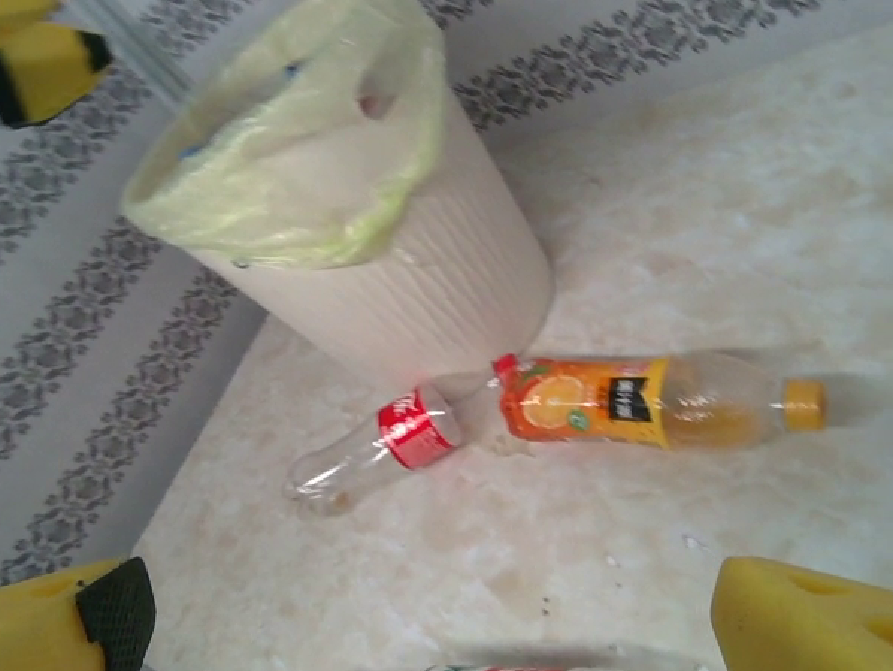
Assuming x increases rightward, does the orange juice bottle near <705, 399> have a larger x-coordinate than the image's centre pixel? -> yes
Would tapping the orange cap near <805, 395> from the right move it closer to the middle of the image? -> yes
